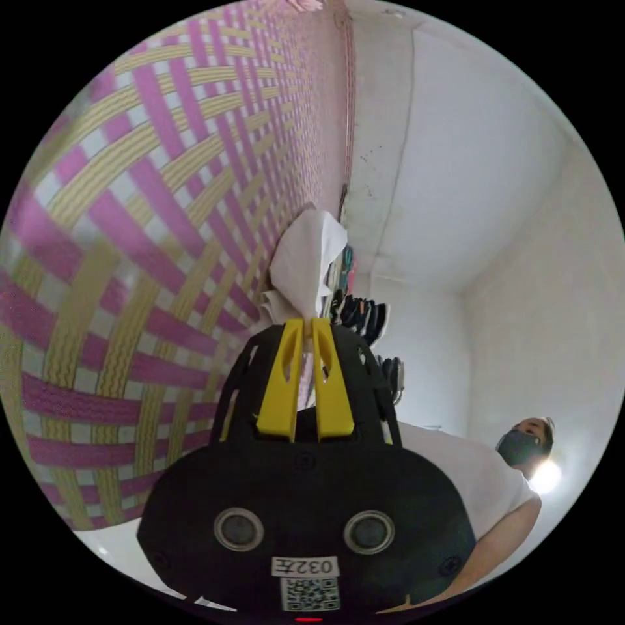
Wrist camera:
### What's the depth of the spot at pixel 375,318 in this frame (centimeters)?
Approx. 135.0 cm.

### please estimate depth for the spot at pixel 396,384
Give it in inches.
Approx. 40.1 in.

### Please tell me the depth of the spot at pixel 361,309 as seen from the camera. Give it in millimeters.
Approx. 1325 mm.

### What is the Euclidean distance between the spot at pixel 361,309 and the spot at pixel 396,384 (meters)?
Approx. 0.580 m.

